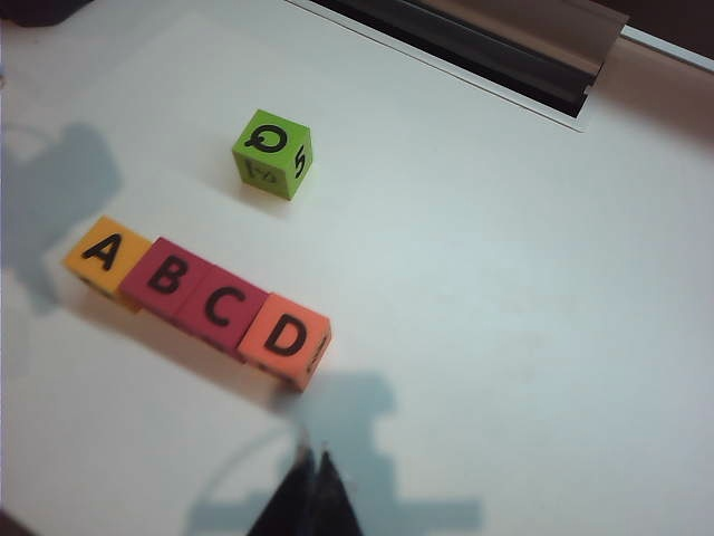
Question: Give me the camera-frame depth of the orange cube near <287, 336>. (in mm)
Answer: 373 mm.

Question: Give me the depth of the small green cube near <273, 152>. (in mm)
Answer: 439 mm.

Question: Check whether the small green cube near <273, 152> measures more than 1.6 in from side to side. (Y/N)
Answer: Y.

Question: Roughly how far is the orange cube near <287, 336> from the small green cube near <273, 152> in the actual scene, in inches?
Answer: 6.5 in.

